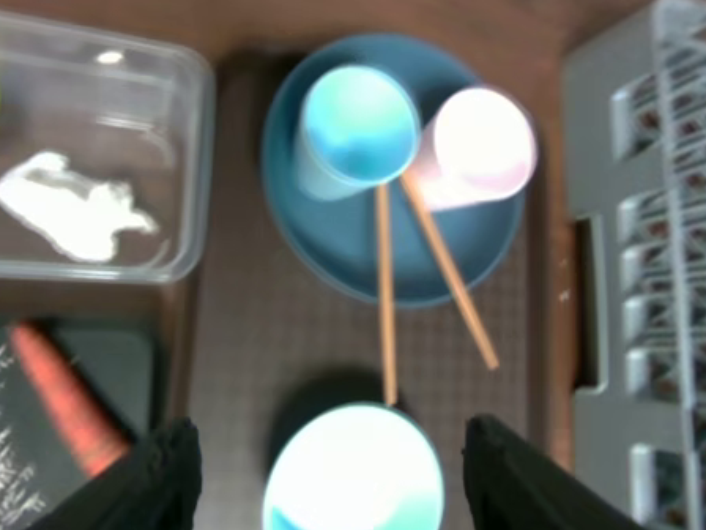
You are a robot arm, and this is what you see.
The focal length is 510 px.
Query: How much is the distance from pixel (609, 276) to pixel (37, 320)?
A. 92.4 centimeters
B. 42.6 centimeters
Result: B
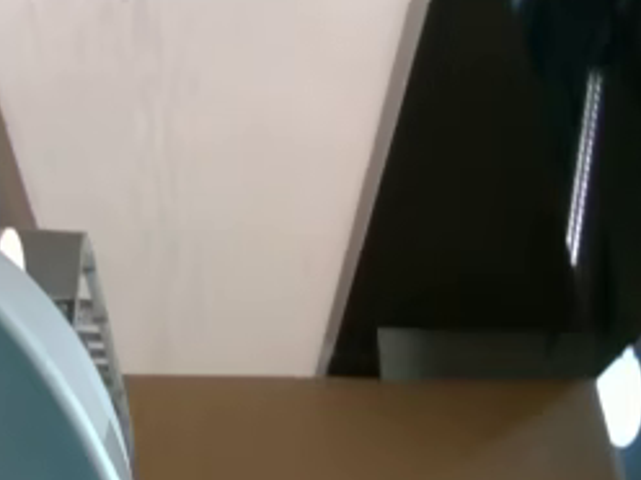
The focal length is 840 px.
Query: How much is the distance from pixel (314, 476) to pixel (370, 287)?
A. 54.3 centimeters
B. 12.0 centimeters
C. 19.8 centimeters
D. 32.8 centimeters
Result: D
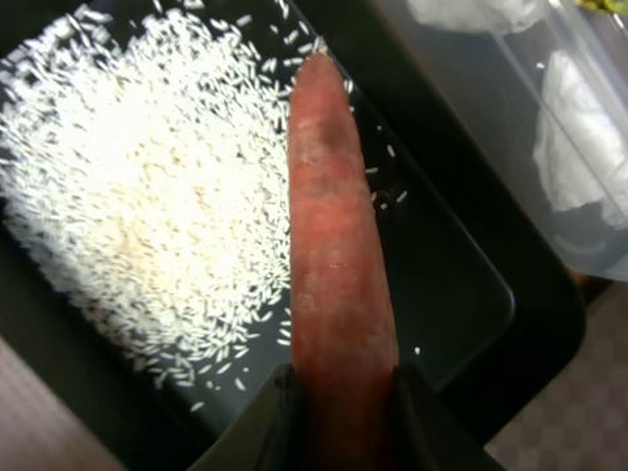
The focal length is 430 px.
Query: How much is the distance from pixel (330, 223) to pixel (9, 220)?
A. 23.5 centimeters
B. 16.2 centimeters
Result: B
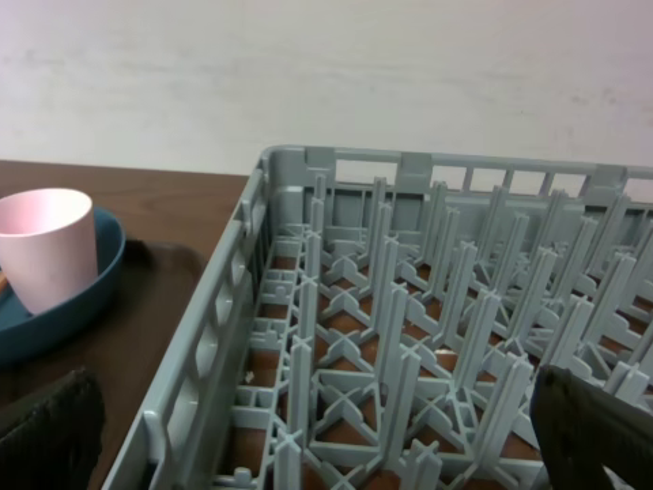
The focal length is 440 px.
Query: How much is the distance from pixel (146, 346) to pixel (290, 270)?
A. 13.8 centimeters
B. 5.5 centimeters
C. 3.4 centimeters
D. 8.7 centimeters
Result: A
